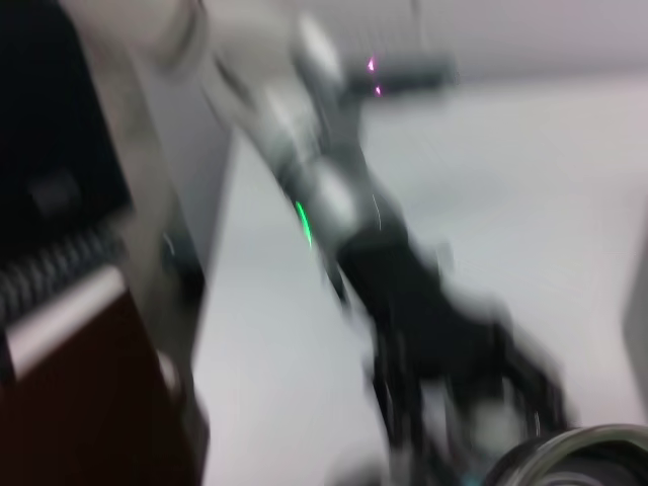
Camera-to-pixel (536, 260) range?
Roughly 20.9 inches.
Which sits closer to the camera, pixel (170, 103) or pixel (533, 263), in this frame?
The nearer one is pixel (533, 263).
What depth does the camera see pixel (208, 333) at?
Maybe 20.2 inches.
So is pixel (237, 336) further from the camera than 8.9 inches, would you say? (Y/N)
Y
Need depth of pixel (238, 226) from the camera.
Estimated at 23.7 inches.
Tell me how far into the scene pixel (560, 354) sits, measured from the camera.
About 18.3 inches.
